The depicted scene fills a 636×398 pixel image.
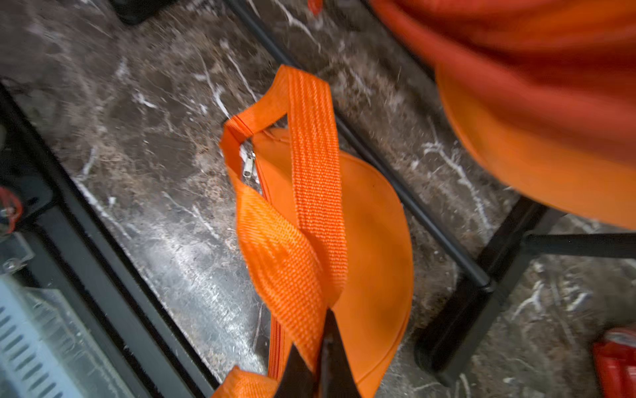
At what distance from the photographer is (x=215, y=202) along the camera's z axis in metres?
0.27

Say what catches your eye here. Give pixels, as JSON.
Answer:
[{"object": "strap", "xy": [312, 165]}]

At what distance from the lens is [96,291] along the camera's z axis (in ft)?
0.77

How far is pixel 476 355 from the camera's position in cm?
28.2

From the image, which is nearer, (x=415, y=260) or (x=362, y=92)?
(x=415, y=260)

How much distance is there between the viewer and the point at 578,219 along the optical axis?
34.1 cm

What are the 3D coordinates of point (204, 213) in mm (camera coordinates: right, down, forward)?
(-133, 18, 264)

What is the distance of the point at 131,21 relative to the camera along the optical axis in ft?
0.92

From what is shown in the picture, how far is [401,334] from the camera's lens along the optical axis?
260mm

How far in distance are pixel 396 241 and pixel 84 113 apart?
15.81 inches

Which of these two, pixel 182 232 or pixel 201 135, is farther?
pixel 201 135

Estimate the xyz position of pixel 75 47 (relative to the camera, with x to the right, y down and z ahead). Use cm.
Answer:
(-29.9, -17.3, 27.4)

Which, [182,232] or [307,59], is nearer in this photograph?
[182,232]

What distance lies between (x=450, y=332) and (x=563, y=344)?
7.63 inches

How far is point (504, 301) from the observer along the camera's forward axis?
0.846ft

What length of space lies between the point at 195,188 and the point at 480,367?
0.41 m

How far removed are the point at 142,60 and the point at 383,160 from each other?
0.33 meters

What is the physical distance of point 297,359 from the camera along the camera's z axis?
0.07 m
